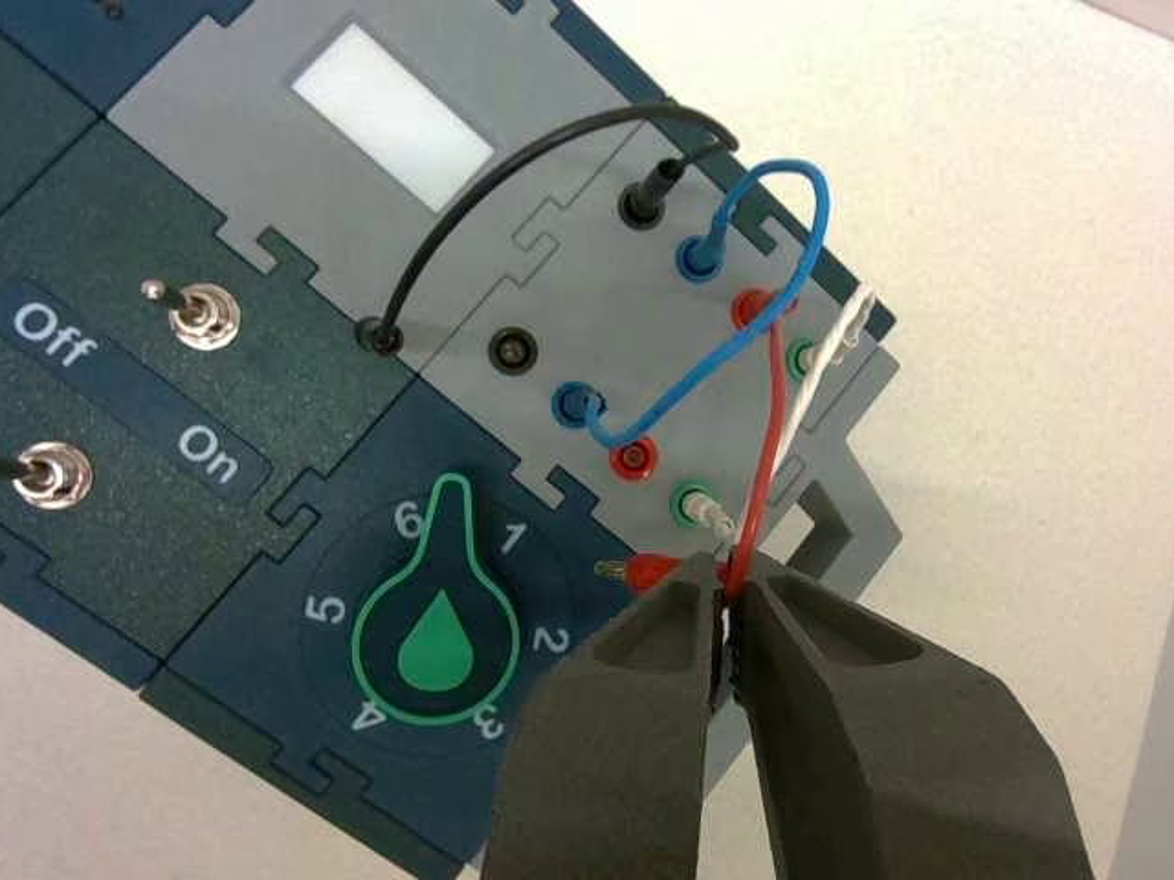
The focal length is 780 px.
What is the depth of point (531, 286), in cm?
22.1
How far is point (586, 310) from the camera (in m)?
0.225
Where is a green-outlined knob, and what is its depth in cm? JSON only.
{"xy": [437, 624], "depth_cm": 19.7}
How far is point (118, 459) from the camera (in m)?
0.197
